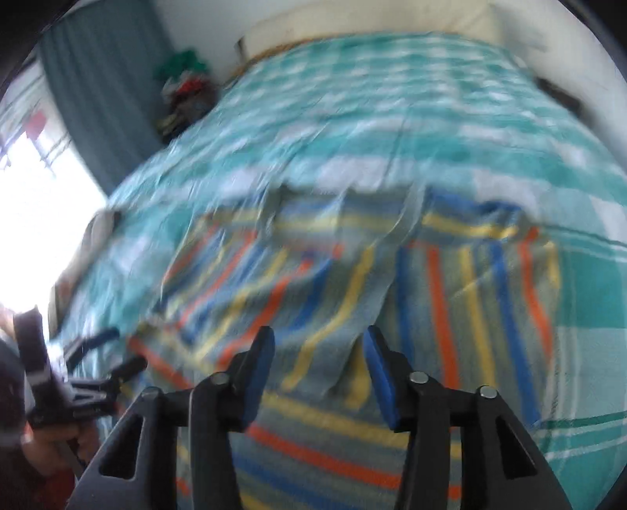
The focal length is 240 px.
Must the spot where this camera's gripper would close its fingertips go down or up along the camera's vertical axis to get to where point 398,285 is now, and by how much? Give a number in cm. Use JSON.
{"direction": "up", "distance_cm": 2.6}

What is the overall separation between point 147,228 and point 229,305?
306 mm

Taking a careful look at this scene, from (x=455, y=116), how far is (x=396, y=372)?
44.4 cm

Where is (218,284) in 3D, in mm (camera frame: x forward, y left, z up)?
(212, 92, -13)

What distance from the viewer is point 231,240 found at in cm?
24.5

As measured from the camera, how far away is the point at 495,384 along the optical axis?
0.327 ft

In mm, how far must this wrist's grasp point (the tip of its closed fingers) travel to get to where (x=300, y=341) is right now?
31

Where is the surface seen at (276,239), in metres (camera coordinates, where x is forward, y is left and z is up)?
(0.221, 0.038, 0.028)

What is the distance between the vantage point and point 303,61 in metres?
0.909

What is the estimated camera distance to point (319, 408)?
0.125 metres

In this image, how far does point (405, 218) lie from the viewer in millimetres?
181

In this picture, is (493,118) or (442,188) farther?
(493,118)

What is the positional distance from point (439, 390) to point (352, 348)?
3.06 inches

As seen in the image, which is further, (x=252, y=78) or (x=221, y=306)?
(x=252, y=78)

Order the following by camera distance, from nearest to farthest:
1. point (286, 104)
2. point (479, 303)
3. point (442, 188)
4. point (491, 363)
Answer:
point (491, 363)
point (479, 303)
point (442, 188)
point (286, 104)

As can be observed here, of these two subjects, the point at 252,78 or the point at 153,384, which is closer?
the point at 153,384

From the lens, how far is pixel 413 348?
5.10 inches

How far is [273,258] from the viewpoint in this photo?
208 millimetres

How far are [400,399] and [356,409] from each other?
0.208ft

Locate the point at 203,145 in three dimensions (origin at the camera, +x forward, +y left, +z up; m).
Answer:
(0.618, 0.354, 0.386)

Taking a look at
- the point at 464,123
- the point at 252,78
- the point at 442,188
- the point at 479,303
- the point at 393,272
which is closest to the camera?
the point at 479,303

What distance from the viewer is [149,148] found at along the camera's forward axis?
135.9cm

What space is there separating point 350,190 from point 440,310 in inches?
5.35

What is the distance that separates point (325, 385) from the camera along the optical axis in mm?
133

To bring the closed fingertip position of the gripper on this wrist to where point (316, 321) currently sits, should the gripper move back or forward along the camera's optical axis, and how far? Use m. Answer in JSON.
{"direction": "forward", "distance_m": 0.031}

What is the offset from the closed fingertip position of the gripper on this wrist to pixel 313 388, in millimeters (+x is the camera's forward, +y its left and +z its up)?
(4, 3, -35)

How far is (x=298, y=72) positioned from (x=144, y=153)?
1299mm
